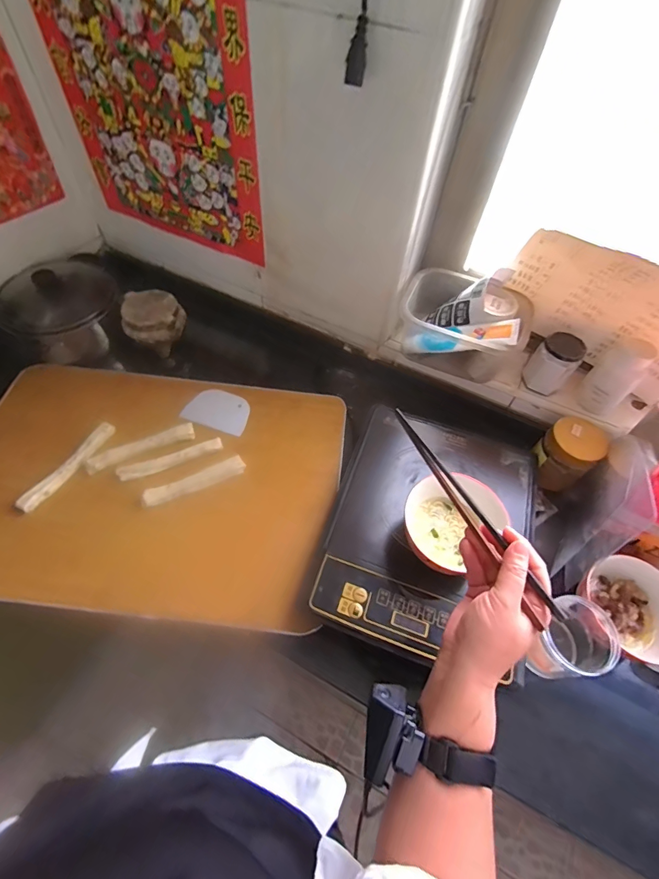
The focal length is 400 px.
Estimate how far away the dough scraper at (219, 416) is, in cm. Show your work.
Opposite edges: (185, 405), (246, 425)
True size: about 11.2 cm
Apparent size = sqrt((246 - 185)^2 + (425 - 405)^2) = 64 px
Depth = focal length * true size / apparent size = 400 * 11.2 / 64 = 70.0 cm
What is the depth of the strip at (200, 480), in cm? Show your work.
Opposite edges: (141, 503), (244, 462)
True size: about 17.0 cm
Apparent size = sqrt((244 - 141)^2 + (503 - 462)^2) = 111 px
Depth = focal length * true size / apparent size = 400 * 17.0 / 111 = 61.3 cm
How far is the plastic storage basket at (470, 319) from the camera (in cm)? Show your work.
Opposite edges: (400, 317), (532, 317)
True size: about 21.7 cm
Apparent size = 532 - 400 = 132 px
Depth = focal length * true size / apparent size = 400 * 21.7 / 132 = 65.8 cm
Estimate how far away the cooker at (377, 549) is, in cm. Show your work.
Opposite edges: (462, 430), (375, 645)
True size: about 33.1 cm
Apparent size = sqrt((462 - 375)^2 + (645 - 430)^2) = 232 px
Depth = focal length * true size / apparent size = 400 * 33.1 / 232 = 57.1 cm
